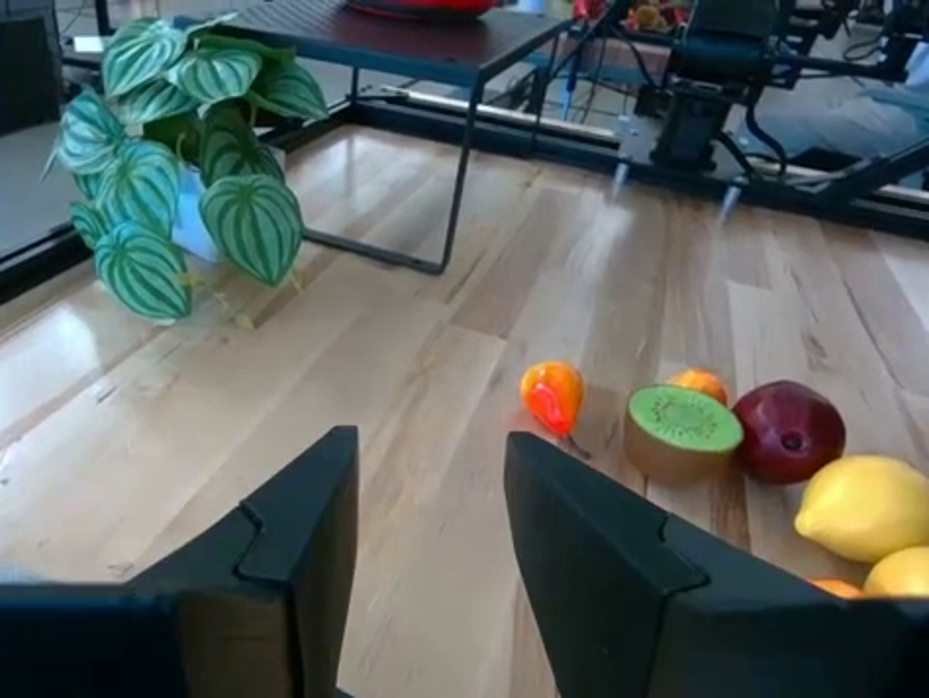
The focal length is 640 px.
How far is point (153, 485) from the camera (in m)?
0.27
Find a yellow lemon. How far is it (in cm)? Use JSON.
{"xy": [924, 571], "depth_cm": 22.4}
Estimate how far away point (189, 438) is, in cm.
29.5
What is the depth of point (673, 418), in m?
0.29
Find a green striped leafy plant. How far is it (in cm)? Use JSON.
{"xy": [196, 81], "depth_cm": 35.6}
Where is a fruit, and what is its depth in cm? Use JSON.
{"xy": [871, 508], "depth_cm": 25.1}
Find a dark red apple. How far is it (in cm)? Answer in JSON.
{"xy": [792, 420], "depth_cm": 28.4}
